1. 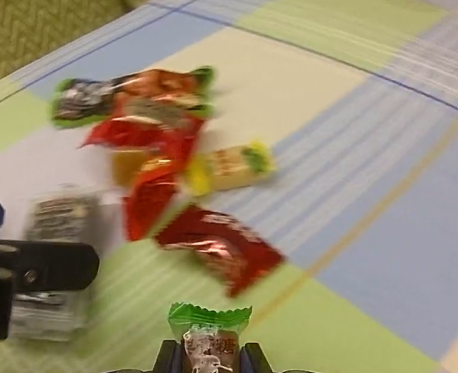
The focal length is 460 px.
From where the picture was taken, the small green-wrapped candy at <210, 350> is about 134 mm away.
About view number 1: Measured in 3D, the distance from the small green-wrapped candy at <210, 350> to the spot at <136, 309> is 74 mm.
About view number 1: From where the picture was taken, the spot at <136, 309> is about 198 mm away.
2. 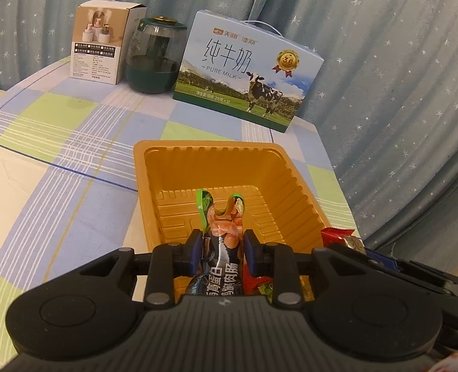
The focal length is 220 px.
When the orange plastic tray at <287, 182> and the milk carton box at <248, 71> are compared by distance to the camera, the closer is the orange plastic tray.
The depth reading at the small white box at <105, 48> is 357 mm.
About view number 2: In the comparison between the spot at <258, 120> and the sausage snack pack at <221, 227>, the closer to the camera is the sausage snack pack at <221, 227>.
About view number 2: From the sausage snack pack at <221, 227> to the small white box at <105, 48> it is 462 mm.
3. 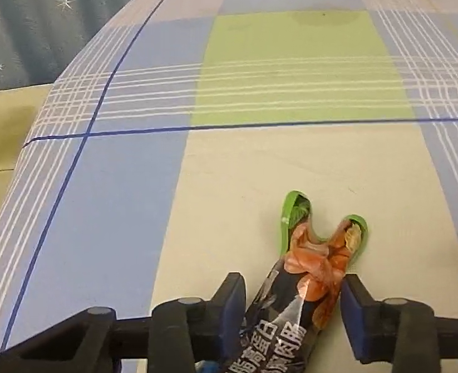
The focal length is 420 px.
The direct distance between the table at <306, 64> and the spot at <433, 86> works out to 97 mm.
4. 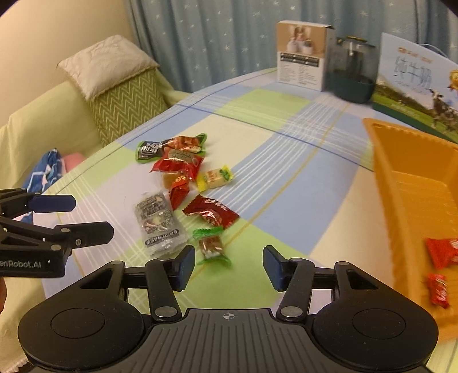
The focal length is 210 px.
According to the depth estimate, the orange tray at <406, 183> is 228 mm from the camera.
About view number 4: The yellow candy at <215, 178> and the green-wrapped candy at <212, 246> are 97 mm apart.
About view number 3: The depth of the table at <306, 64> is 303 mm.
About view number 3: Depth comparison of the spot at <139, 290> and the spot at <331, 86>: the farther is the spot at <331, 86>.
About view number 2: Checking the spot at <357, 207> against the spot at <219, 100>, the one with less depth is the spot at <219, 100>.
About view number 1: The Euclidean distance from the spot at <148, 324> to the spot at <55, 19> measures 977 mm.
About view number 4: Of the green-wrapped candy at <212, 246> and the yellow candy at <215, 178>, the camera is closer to the green-wrapped candy.
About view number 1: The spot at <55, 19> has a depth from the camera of 981 mm.
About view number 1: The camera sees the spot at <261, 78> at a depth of 336 mm.
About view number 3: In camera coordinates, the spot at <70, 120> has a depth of 297 mm.
